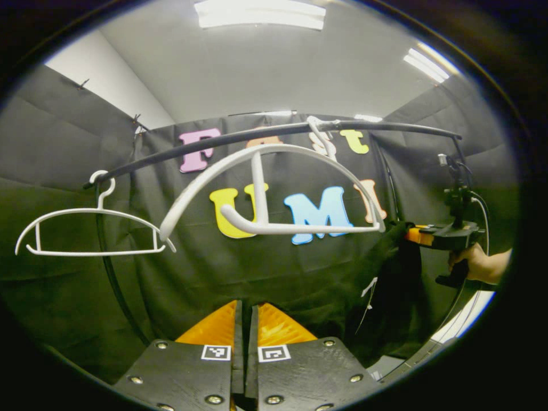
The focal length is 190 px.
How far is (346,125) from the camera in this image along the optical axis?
283mm

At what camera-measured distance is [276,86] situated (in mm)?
2147

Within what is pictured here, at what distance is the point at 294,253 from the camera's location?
975 mm

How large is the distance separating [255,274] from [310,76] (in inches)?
107.67

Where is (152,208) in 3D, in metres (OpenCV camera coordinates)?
(-0.731, 0.020, 0.928)

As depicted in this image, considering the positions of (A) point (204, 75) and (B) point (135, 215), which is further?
(A) point (204, 75)

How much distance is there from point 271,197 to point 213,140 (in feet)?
2.588

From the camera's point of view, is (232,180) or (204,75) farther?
(204,75)

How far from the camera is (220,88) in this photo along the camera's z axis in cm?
200.5

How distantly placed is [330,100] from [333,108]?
22.9 centimetres

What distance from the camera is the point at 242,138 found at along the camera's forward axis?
27.8 centimetres

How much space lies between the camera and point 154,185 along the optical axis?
37.68 inches

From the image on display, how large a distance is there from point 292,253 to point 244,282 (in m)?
0.322

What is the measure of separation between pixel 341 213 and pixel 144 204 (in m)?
1.208

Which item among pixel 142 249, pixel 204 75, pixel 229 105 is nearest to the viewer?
pixel 142 249

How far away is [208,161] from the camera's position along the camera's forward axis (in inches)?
42.01

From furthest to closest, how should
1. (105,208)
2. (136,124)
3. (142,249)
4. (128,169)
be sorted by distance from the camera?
(136,124) > (142,249) > (105,208) > (128,169)

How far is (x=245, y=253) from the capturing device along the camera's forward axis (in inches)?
37.32

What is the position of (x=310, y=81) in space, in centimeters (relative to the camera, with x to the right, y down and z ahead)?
(61.4, -199.5, 203.5)

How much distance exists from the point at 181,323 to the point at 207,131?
4.706 feet

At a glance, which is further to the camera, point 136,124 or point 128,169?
point 136,124

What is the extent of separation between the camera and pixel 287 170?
111.0cm

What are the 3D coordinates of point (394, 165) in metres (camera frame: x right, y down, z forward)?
(0.868, -0.312, 1.066)
